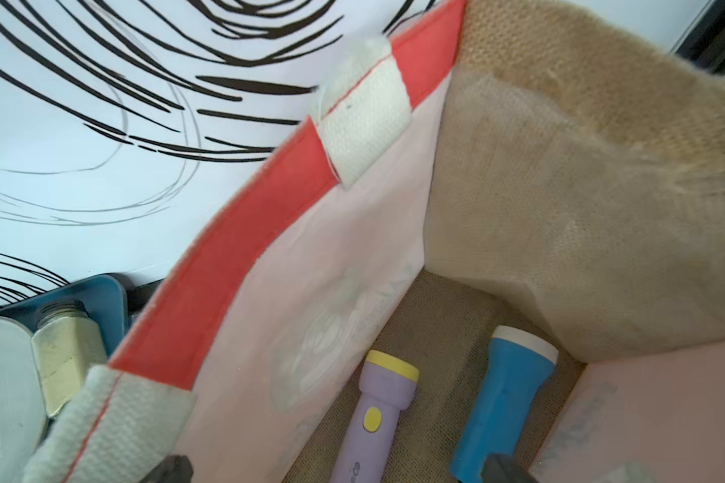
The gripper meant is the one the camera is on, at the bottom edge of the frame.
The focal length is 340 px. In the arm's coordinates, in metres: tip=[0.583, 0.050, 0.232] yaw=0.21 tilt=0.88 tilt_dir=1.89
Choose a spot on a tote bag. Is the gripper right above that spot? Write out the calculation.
Tote bag: pixel (599, 185)
Going straight down, the gripper lands at: (371, 449)
Gap right in the image ≈ 0.108 m
Gap up in the image ≈ 0.101 m
Image right, in the arm's axes = (cos(yaw), sin(yaw)) = (cos(0.21), sin(0.21)) = (0.978, 0.208)
Image up, in the arm's axes = (-sin(yaw), cos(yaw)) = (-0.208, 0.978)
Move = gap right × image right + gap up × image up = 0.108 × (0.978, 0.208) + 0.101 × (-0.208, 0.978) = (0.085, 0.121) m
Goal = tip + move = (0.583, 0.050) + (0.085, 0.121) = (0.668, 0.171) m
Length of the move = √(0.085² + 0.121²) = 0.148 m
Lined up (within 0.02 m)? 0.148 ≥ 0.02, so no
